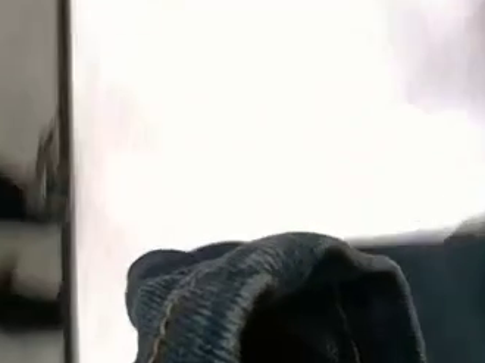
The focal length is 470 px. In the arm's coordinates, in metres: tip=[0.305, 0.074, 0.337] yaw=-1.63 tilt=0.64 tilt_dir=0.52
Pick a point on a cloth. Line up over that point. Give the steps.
Cloth: pixel (212, 304)
Where the gripper would land: (350, 334)
Gap right in the picture ≈ 0.007 m (measured parallel to the ground, though from here the point appears left of the landing spot)
Gap up in the picture ≈ 0.004 m
Picture right, in the arm's axes = (cos(yaw), sin(yaw)) = (cos(-1.63), sin(-1.63)) = (-0.059, -0.998)
Picture up, in the arm's axes = (-sin(yaw), cos(yaw)) = (0.998, -0.059)
Move = gap right * picture right + gap up * picture up = 0.007 * (-0.059, -0.998) + 0.004 * (0.998, -0.059) = (0.004, -0.007) m
Goal = tip + move = (0.305, 0.074) + (0.004, -0.007) = (0.309, 0.067) m
Distance to move = sqrt(0.004^2 + (-0.007)^2) = 0.008 m
Lined up before the move (within 0.02 m)? 0.008 < 0.02, so yes
